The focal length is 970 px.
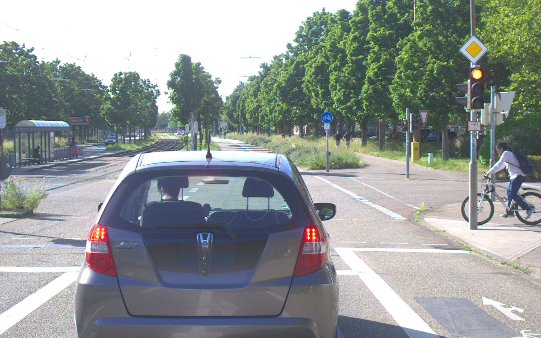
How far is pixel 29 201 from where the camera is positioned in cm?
2266

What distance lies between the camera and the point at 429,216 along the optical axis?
23.1 meters

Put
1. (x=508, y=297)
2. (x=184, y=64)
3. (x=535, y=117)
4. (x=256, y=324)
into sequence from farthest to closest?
(x=184, y=64) → (x=535, y=117) → (x=508, y=297) → (x=256, y=324)

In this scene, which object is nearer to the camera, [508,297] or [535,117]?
[508,297]

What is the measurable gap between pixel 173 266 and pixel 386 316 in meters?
3.98

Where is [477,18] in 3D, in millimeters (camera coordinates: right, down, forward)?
(11668, -8162, 53863)

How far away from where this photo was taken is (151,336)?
5.69m

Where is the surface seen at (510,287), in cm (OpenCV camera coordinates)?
(284, 142, 1134)

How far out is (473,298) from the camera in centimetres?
1039

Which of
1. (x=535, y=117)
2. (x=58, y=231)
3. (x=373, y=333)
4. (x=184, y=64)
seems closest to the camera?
(x=373, y=333)

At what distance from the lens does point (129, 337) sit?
5704mm

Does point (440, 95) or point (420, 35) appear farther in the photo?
point (420, 35)

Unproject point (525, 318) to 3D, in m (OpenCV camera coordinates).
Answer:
(2.44, 1.45, 9.18)

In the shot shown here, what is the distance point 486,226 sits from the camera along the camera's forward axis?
759 inches

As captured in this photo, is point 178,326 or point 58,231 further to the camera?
point 58,231

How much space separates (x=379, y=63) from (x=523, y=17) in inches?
497

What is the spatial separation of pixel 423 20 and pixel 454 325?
191 ft

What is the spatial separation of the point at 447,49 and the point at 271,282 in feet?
167

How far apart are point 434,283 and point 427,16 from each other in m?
46.0

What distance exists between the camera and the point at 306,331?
5735mm

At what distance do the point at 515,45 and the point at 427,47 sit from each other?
5063 mm

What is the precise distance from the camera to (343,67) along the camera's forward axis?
77.7 m

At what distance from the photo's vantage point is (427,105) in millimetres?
54482
